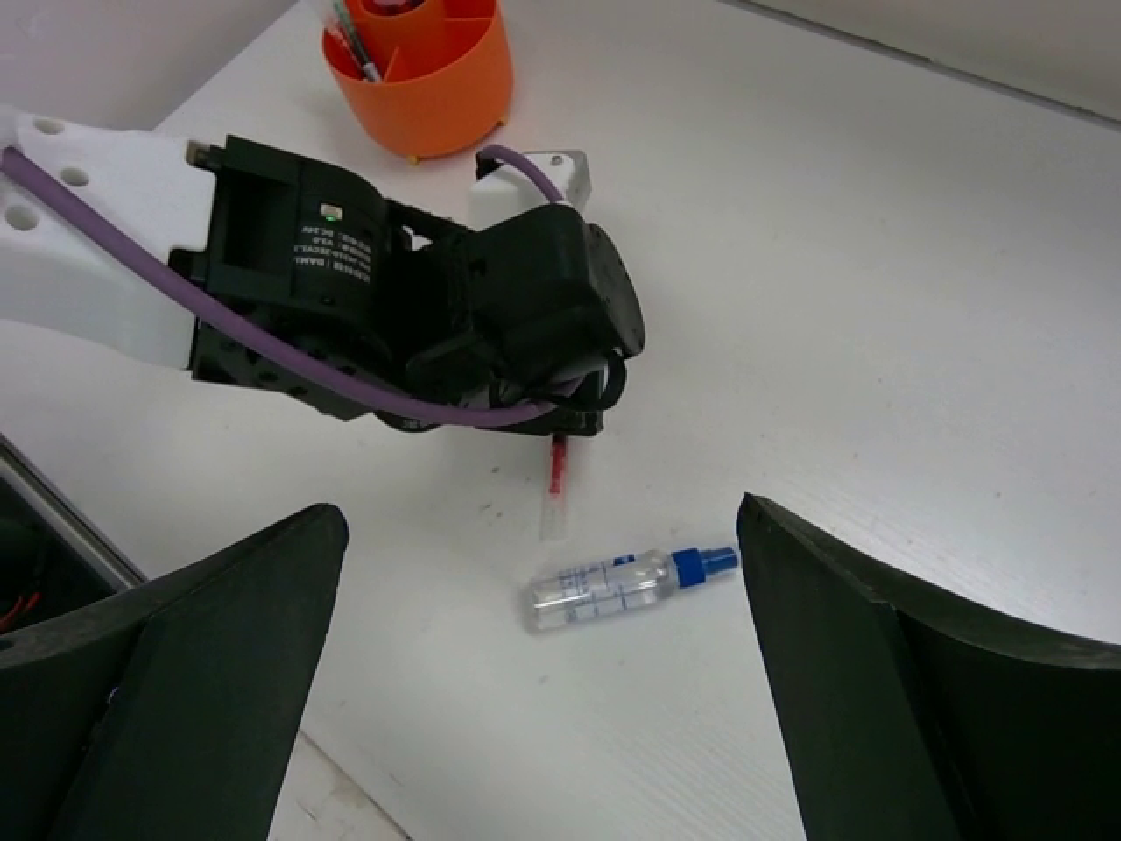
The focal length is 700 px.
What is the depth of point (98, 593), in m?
0.486
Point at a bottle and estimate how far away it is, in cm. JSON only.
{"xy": [633, 582], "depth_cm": 41.3}
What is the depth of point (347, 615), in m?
0.458
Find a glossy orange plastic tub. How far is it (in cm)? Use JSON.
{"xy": [442, 95], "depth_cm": 54.0}
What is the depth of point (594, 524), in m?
0.459
